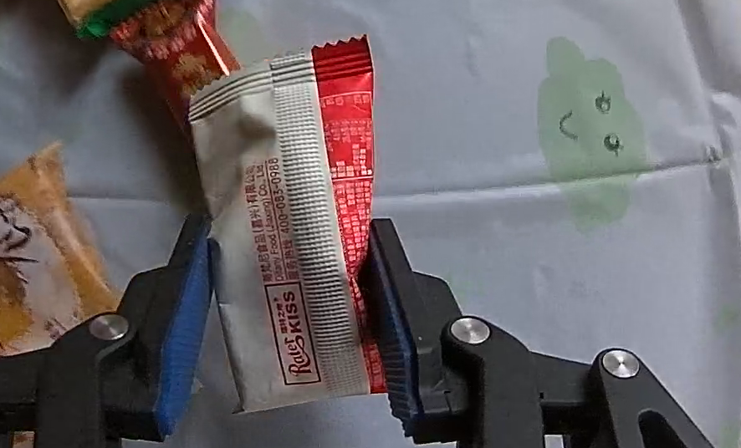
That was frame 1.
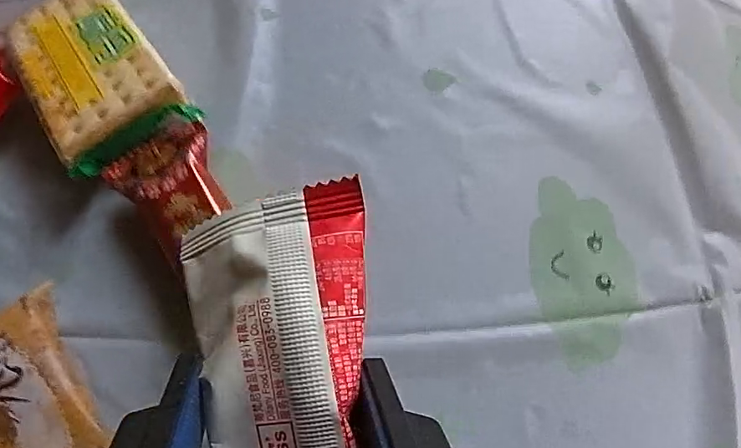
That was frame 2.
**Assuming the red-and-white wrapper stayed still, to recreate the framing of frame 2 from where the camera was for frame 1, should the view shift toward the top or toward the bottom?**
toward the top

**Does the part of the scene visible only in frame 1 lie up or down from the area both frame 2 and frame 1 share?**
down

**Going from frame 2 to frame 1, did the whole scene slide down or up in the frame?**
up

